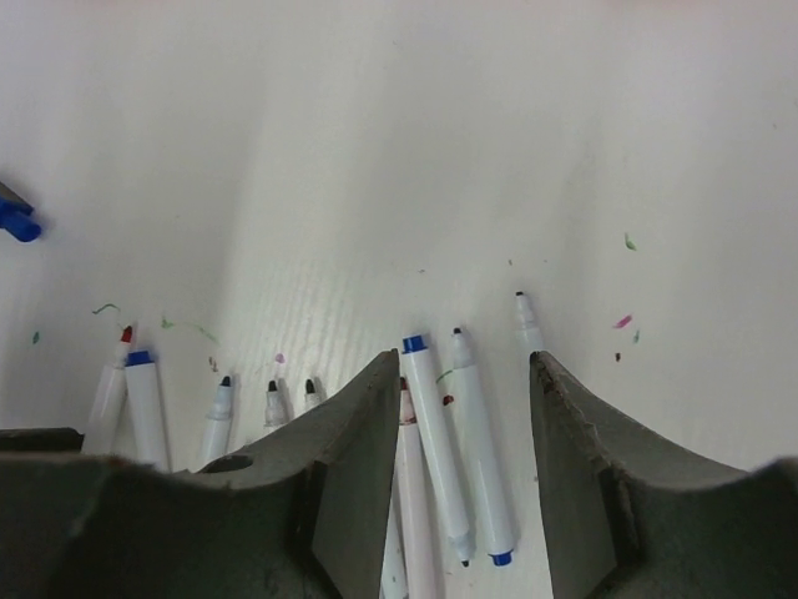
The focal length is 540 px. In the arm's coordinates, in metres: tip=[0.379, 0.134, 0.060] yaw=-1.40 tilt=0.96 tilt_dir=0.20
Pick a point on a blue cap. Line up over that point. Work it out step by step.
Blue cap: at (412, 343)
Spot straight below the gripper: (471, 357)
Gap right in the image ~ -0.021 m
Gap up in the image ~ 0.005 m
Image right, in the arm's axes = (cos(yaw), sin(yaw)) = (cos(-1.40), sin(-1.40)) = (0.170, -0.985)
Image up, in the arm's axes = (-sin(yaw), cos(yaw)) = (0.985, 0.170)
Move = gap right * image right + gap up * image up = -0.021 * (0.170, -0.985) + 0.005 * (0.985, 0.170) = (0.001, 0.022) m
Target = tip + move = (0.379, 0.134) + (0.001, 0.022) = (0.380, 0.156) m
Length of the move = sqrt(0.001**2 + 0.022**2) = 0.022 m
Lined up before moving (within 0.02 m)? 0.022 >= 0.02, so no
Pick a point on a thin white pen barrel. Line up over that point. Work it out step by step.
Thin white pen barrel: at (493, 512)
Spot straight below the gripper: (471, 357)
Gap right in the image ~ 0.008 m
Gap up in the image ~ -0.055 m
Image right, in the arm's axes = (cos(yaw), sin(yaw)) = (cos(-1.40), sin(-1.40)) = (0.170, -0.985)
Image up, in the arm's axes = (-sin(yaw), cos(yaw)) = (0.985, 0.170)
Move = gap right * image right + gap up * image up = 0.008 * (0.170, -0.985) + (-0.055) * (0.985, 0.170) = (-0.053, -0.017) m
Target = tip + move = (0.379, 0.134) + (-0.053, -0.017) = (0.326, 0.117) m
Length of the move = sqrt((-0.053)**2 + (-0.017)**2) = 0.056 m
Lined up before moving (within 0.02 m)? 0.056 >= 0.02, so no
